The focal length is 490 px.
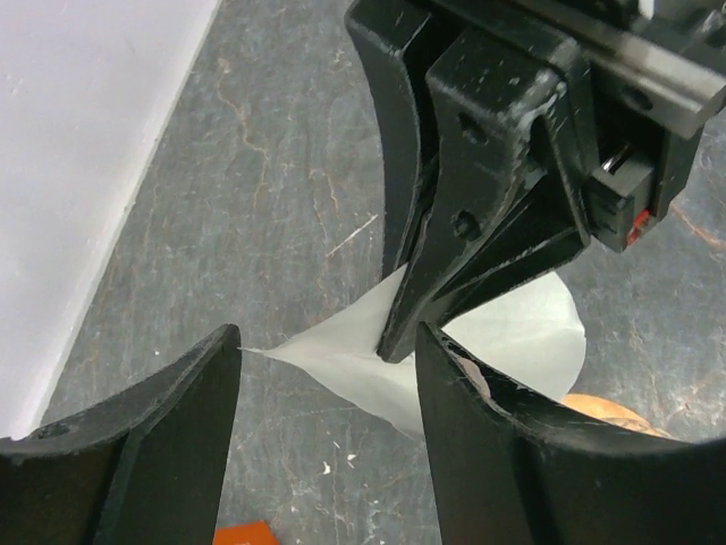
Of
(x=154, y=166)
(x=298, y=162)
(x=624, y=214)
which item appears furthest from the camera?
(x=154, y=166)

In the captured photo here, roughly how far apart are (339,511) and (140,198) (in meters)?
0.454

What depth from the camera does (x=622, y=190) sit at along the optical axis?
120mm

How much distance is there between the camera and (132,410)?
8.2 cm

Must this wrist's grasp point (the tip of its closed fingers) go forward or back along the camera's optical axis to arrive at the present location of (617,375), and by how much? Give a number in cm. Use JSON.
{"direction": "forward", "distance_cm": 25.9}

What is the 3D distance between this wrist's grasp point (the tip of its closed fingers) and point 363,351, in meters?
0.036

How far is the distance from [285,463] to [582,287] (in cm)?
31.0

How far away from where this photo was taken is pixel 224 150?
2.010 feet

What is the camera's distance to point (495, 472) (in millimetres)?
78

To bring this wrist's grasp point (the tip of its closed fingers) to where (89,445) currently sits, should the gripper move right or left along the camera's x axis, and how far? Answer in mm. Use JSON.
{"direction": "left", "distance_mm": 23}

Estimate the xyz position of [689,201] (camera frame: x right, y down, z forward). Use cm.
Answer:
(28.3, -6.2, 44.3)

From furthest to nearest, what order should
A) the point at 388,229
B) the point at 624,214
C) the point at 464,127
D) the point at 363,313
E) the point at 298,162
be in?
the point at 298,162, the point at 363,313, the point at 388,229, the point at 624,214, the point at 464,127

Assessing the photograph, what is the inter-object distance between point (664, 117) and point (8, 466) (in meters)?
0.102

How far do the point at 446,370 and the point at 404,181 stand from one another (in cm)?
5.3

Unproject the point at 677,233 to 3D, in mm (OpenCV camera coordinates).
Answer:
(269, -34, 436)

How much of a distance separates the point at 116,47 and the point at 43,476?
0.688 metres

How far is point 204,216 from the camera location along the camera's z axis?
1.908 ft

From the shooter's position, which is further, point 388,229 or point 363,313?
point 363,313

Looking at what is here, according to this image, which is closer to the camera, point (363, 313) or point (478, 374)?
point (478, 374)

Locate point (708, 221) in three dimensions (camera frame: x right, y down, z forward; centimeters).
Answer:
(29.3, -4.3, 43.3)

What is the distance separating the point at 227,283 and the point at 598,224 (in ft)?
1.481

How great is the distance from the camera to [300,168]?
0.569 meters

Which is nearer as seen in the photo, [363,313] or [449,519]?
[449,519]

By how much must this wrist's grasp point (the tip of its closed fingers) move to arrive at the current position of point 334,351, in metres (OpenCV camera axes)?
(0.000, 0.010, 0.034)

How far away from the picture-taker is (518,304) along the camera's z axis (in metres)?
0.180

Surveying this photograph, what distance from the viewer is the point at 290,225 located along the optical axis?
0.544 meters

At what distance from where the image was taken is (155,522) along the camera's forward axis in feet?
0.248
